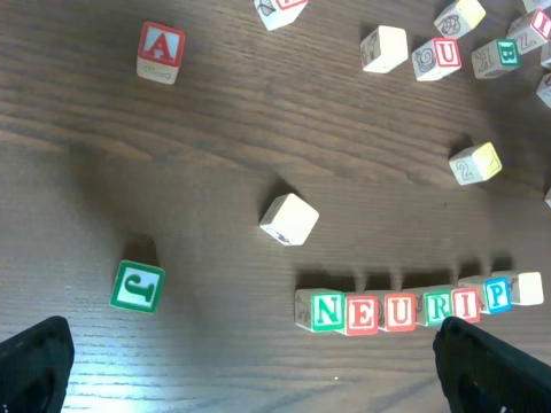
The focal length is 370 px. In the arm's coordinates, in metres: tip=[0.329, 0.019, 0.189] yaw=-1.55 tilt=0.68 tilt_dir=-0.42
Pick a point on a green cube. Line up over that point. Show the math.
Green cube: at (139, 281)
Where the gripper would land: (163, 287)
Gap right in the image ≈ -0.019 m
Gap up in the image ≈ 0.006 m
Image right, in the arm's axes = (cos(yaw), sin(yaw)) = (cos(-1.55), sin(-1.55)) = (0.021, -1.000)
Image up, in the arm's axes = (-sin(yaw), cos(yaw)) = (1.000, 0.021)
Move = gap right * image right + gap up * image up = -0.019 * (0.021, -1.000) + 0.006 * (1.000, 0.021) = (0.006, 0.019) m
New position = tip + move = (0.329, 0.019) + (0.006, 0.019) = (0.335, 0.038) m
Distance to move = sqrt(0.006^2 + 0.019^2) = 0.01992 m
Lined up before moving (within 0.02 m)? 0.01992 < 0.02, so yes
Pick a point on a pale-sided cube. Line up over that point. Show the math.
Pale-sided cube: at (383, 46)
Where the gripper would land: (163, 287)
Gap right in the image ≈ 0.181 m
Gap up in the image ≈ 0.212 m
Image right, in the arm's axes = (cos(yaw), sin(yaw)) = (cos(-1.55), sin(-1.55)) = (0.021, -1.000)
Image up, in the arm's axes = (-sin(yaw), cos(yaw)) = (1.000, 0.021)
Move = gap right * image right + gap up * image up = 0.181 * (0.021, -1.000) + 0.212 * (1.000, 0.021) = (0.216, -0.177) m
New position = tip + move = (0.329, 0.019) + (0.216, -0.177) = (0.545, -0.158) m
Distance to move = sqrt(0.216^2 + (-0.177)^2) = 0.279 m
Lined up before moving (within 0.02 m)? 0.279 >= 0.02, so no
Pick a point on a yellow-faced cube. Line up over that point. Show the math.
Yellow-faced cube: at (475, 164)
Where the gripper would land: (163, 287)
Gap right in the image ≈ 0.285 m
Gap up in the image ≈ 0.113 m
Image right, in the arm's axes = (cos(yaw), sin(yaw)) = (cos(-1.55), sin(-1.55)) = (0.021, -1.000)
Image up, in the arm's axes = (-sin(yaw), cos(yaw)) = (1.000, 0.021)
Move = gap right * image right + gap up * image up = 0.285 * (0.021, -1.000) + 0.113 * (1.000, 0.021) = (0.119, -0.283) m
New position = tip + move = (0.329, 0.019) + (0.119, -0.283) = (0.448, -0.264) m
Distance to move = sqrt(0.119^2 + (-0.283)^2) = 0.307 m
Lined up before moving (within 0.02 m)? 0.307 >= 0.02, so no
